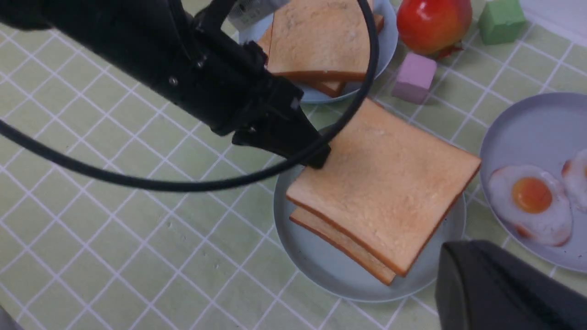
depth from camera for point (310, 278)
Measure in inches. Digits only.
15.2
Please verify whether the lens is less than 7 in from point (571, 177).
no
i need the depth for point (341, 221)
Measure in inches. Digits only.
14.0
What's the length of the vector from point (24, 260) to point (419, 281)? Measure in inches. Digits only.
15.6
